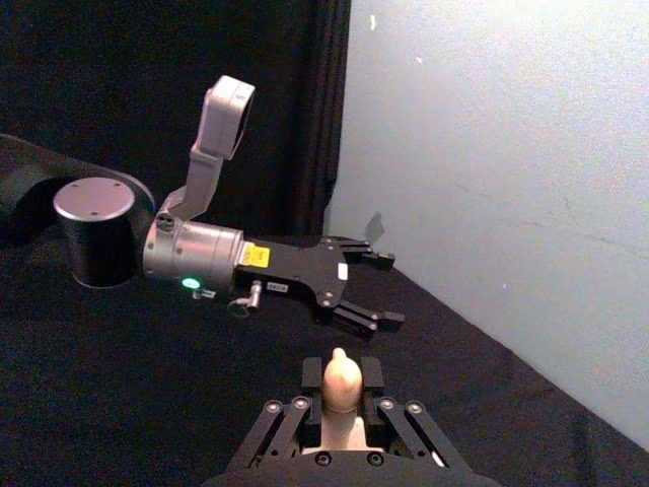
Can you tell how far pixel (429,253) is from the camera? 67.8 cm
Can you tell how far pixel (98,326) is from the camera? 44.9 cm
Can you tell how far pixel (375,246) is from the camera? 83.3 cm
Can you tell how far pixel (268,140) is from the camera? 95.2 cm
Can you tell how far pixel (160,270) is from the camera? 33.2 cm
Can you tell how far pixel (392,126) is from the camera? 76.4 cm
